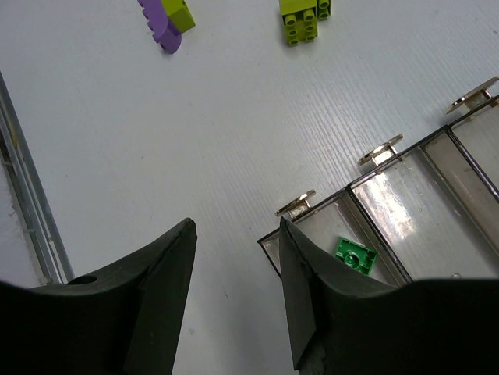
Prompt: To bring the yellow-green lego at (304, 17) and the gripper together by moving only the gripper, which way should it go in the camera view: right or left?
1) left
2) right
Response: 2

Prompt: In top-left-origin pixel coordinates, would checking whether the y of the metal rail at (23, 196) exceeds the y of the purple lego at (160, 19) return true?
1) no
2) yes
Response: 2

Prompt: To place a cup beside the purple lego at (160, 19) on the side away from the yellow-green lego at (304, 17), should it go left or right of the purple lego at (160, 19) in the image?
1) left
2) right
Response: 1

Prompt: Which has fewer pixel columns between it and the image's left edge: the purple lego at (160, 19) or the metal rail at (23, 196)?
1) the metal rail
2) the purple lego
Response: 1

